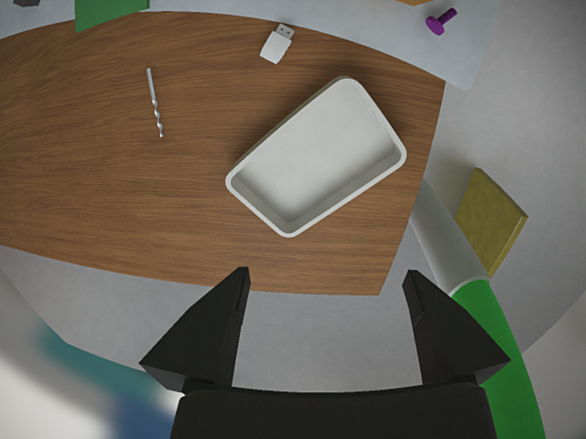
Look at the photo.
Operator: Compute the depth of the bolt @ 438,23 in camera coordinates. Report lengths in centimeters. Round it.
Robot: 15
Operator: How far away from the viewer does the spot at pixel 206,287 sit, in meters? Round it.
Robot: 1.87
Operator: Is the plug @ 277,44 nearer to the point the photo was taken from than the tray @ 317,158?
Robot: yes
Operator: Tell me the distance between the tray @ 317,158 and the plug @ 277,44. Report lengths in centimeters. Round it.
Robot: 12
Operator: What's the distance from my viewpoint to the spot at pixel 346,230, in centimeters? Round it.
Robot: 31
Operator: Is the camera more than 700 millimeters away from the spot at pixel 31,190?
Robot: no
